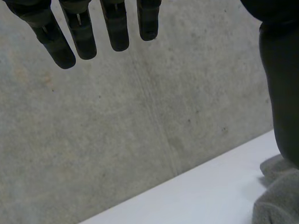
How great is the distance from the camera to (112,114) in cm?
65.7

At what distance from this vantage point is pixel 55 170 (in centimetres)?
61.9

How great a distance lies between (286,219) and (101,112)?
499 mm

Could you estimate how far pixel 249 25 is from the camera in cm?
77.1

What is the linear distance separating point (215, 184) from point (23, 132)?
0.521 m

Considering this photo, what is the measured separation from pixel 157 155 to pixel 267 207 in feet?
1.295

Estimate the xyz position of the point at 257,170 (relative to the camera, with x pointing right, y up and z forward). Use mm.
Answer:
(281, -152, 574)

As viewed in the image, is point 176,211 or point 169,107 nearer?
point 176,211

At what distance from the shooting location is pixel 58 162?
0.621m

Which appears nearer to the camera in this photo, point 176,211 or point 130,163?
point 176,211

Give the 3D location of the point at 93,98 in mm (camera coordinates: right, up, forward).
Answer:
(-157, 38, 642)

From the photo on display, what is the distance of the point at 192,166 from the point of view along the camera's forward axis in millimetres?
728

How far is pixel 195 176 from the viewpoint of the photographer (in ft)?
2.181

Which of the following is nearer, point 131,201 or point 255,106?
point 131,201

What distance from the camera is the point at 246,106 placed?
77.8 cm

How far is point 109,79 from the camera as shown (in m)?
0.653

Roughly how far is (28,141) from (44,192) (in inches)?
5.67
